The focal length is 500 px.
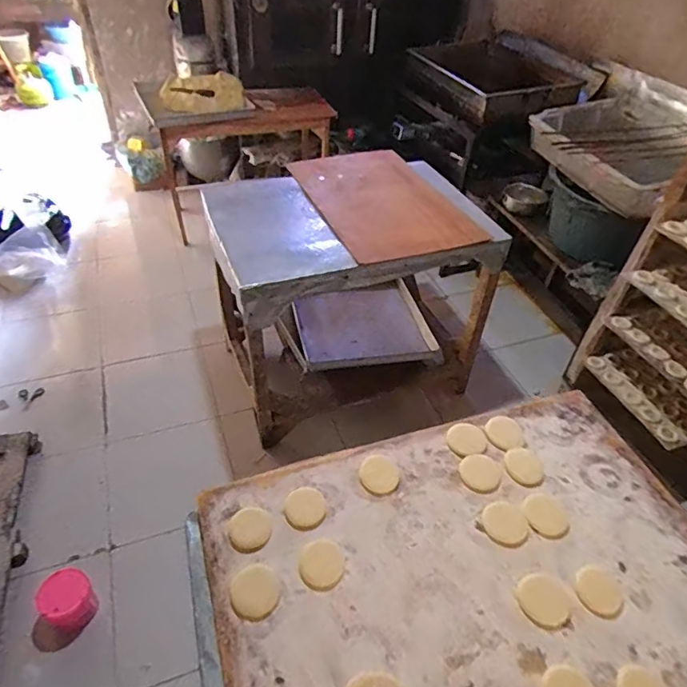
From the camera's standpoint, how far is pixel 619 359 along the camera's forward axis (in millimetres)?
1912

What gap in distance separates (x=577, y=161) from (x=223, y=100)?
1716mm

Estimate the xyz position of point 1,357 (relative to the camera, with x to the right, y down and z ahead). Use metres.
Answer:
(-1.598, 0.067, 2.344)

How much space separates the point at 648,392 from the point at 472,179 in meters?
1.205

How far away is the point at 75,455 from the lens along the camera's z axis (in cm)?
179.0

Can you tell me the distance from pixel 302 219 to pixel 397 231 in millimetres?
317

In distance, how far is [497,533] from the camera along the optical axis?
0.638m

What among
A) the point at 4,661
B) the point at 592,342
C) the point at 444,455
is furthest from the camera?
the point at 592,342

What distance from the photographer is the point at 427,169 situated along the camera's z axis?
1.900 m

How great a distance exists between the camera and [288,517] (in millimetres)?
637

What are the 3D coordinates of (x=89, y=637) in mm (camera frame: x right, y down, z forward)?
(-698, 806, 1379)

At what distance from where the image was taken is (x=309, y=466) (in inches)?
27.45

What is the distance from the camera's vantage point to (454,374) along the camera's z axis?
1939 millimetres

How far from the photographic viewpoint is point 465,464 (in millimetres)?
704

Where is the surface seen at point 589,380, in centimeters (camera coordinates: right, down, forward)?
(92.9, 13.9, 191.3)

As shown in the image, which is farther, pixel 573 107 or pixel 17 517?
pixel 573 107

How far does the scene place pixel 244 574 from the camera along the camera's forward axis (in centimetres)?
58.5

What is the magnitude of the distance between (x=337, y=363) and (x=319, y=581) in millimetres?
1257

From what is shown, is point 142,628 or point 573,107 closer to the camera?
point 142,628

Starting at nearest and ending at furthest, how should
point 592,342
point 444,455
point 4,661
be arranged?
point 444,455, point 4,661, point 592,342

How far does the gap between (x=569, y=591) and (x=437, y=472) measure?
0.203 meters

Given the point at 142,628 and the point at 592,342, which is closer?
the point at 142,628

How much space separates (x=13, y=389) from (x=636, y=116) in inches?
108.50
